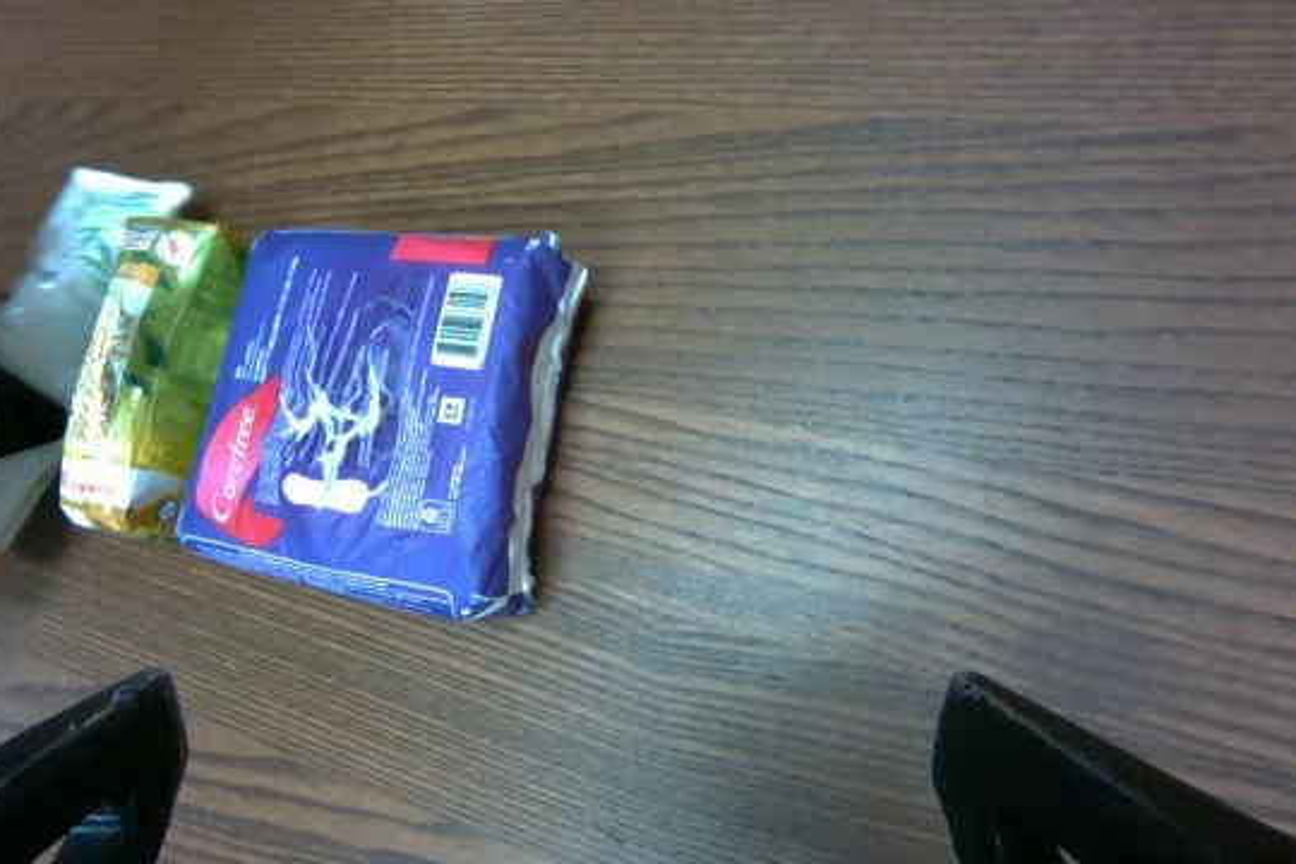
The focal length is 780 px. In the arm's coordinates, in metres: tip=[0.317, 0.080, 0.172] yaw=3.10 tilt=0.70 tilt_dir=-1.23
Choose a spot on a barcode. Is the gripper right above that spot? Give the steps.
Barcode: at (474, 289)
Spot straight below the gripper: (714, 641)
Offset right in the picture: about -0.070 m
Offset up in the picture: about 0.114 m
Picture right, in the arm's axes = (cos(yaw), sin(yaw)) = (cos(3.10), sin(3.10)) = (-0.999, 0.042)
Picture up, in the arm's axes = (-sin(yaw), cos(yaw)) = (-0.042, -0.999)
Move = offset right * picture right + offset up * picture up = -0.070 * (-0.999, 0.042) + 0.114 * (-0.042, -0.999) = (0.065, -0.117) m
New position = tip + move = (0.317, 0.080) + (0.065, -0.117) = (0.382, -0.037) m
Distance to move = sqrt(0.065^2 + (-0.117)^2) = 0.134 m
Lined up (within 0.02 m)? 0.134 >= 0.02, so no
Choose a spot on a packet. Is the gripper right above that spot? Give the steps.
Packet: at (382, 409)
Spot straight below the gripper: (714, 641)
Offset right in the picture: about -0.099 m
Offset up in the picture: about 0.074 m
Picture right, in the arm's axes = (cos(yaw), sin(yaw)) = (cos(3.10), sin(3.10)) = (-0.999, 0.042)
Picture up, in the arm's axes = (-sin(yaw), cos(yaw)) = (-0.042, -0.999)
Move = offset right * picture right + offset up * picture up = -0.099 * (-0.999, 0.042) + 0.074 * (-0.042, -0.999) = (0.096, -0.078) m
New position = tip + move = (0.317, 0.080) + (0.096, -0.078) = (0.413, 0.002) m
Distance to move = sqrt(0.096^2 + (-0.078)^2) = 0.124 m
Lined up (within 0.02 m)? 0.124 >= 0.02, so no
